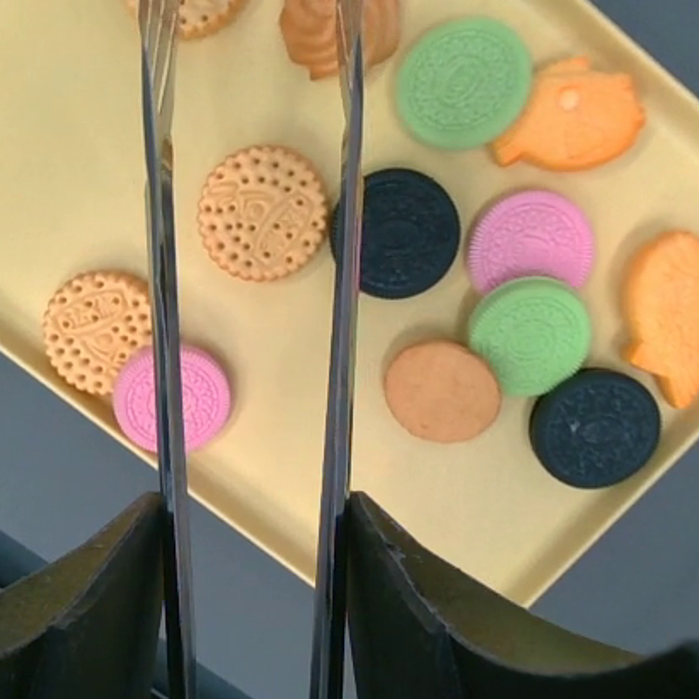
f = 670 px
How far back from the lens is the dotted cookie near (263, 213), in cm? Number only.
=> 24.0
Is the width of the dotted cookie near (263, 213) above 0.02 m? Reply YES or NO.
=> YES.
